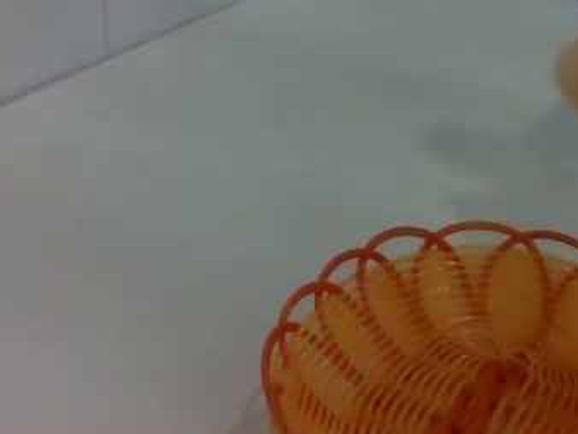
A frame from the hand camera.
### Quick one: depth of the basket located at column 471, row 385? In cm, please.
36.6

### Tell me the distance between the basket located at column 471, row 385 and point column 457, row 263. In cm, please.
5.2

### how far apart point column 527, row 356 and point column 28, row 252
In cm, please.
21.5

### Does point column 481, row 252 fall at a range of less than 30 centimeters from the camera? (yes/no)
no

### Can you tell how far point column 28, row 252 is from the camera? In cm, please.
45.6

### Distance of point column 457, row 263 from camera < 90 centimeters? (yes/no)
yes

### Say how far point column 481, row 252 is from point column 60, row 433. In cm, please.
16.7

